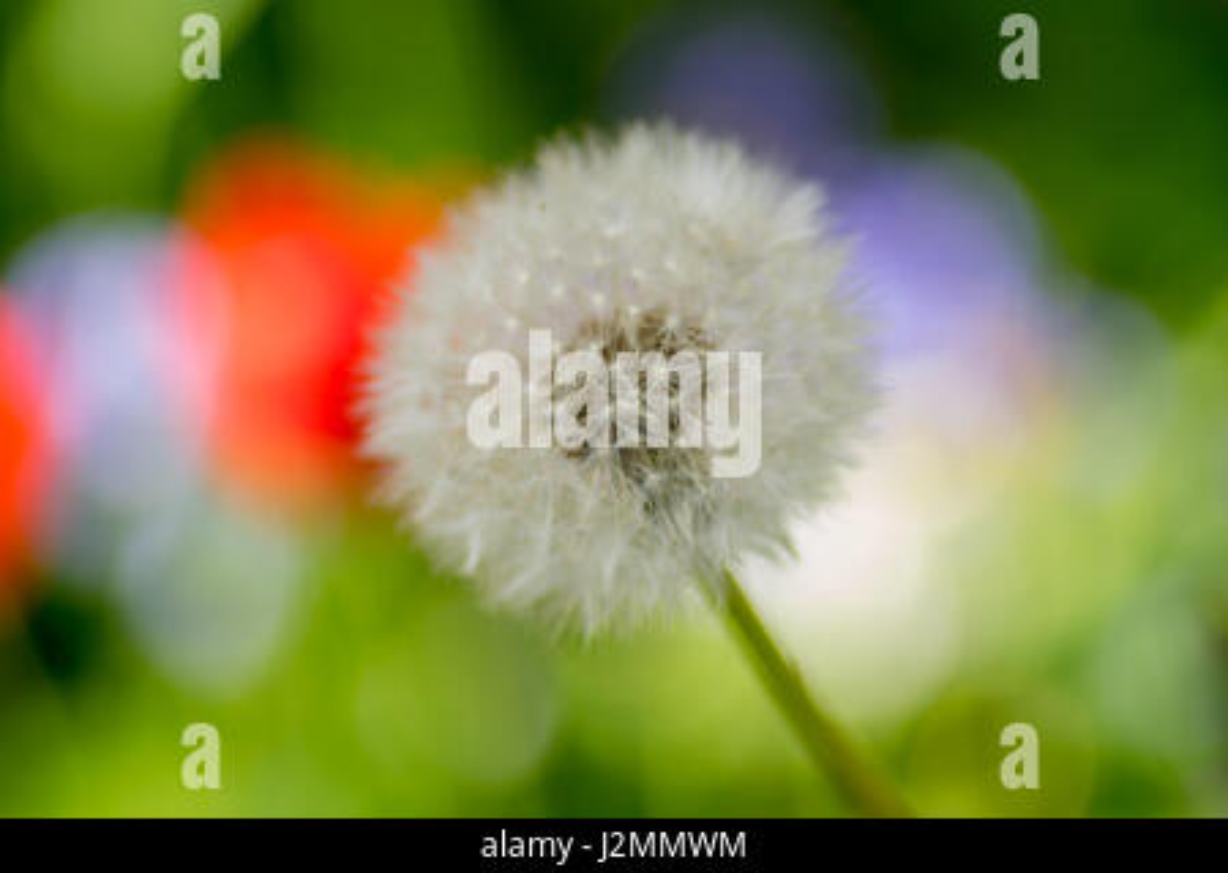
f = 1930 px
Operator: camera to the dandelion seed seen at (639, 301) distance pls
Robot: Somewhere near 16.5 centimeters.
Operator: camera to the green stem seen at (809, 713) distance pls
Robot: Somewhere near 16.5 centimeters.
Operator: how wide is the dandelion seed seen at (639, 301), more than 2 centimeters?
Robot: yes
